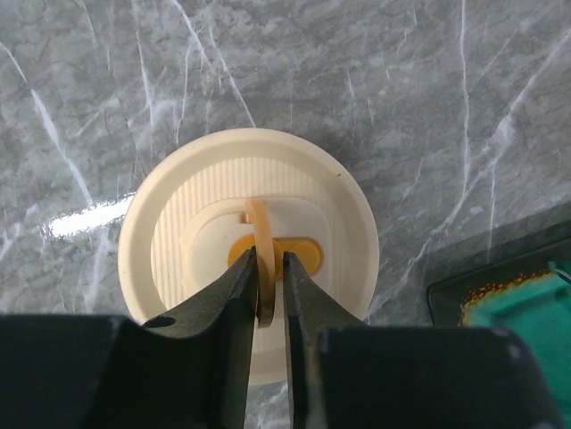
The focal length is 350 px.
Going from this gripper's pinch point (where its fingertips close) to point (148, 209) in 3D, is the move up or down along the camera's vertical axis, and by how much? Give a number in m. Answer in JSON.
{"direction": "up", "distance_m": 0.021}

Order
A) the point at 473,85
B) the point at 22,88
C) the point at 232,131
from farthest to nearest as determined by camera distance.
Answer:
the point at 473,85 → the point at 22,88 → the point at 232,131

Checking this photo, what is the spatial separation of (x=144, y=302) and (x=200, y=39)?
0.15 meters

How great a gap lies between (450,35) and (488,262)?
0.15 metres

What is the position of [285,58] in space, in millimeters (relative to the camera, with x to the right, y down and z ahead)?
(0, -95, 210)

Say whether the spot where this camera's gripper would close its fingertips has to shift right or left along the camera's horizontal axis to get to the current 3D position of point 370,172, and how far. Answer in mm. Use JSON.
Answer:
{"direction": "right", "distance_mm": 61}

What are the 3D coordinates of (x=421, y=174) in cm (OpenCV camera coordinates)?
(8.9, -2.7, 22.6)

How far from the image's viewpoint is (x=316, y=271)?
159 mm

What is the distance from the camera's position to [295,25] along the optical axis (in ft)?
0.68

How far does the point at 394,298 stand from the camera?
23.3 centimetres

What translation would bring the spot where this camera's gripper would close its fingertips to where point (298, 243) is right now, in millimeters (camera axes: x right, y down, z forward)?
(12, -6, 6)

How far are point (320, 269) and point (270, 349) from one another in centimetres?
4.5

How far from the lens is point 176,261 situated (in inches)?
6.11

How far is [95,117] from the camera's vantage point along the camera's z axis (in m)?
0.20

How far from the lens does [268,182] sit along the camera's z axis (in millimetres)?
155

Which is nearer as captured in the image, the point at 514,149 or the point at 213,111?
the point at 213,111

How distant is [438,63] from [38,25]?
23.8cm

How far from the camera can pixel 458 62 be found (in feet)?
0.72

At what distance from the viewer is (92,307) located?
0.708 feet

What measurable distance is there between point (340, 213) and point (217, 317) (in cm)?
9.4

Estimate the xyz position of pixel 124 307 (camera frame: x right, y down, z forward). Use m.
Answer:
(-0.100, 0.057, 0.218)

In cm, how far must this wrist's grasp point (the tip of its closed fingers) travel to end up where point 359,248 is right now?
4.2

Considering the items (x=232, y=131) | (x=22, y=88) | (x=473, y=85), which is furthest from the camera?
(x=473, y=85)

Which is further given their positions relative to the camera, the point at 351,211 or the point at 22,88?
the point at 22,88

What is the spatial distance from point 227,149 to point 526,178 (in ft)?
0.67

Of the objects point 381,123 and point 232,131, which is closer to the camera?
point 232,131

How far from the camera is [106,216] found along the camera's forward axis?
0.691 ft
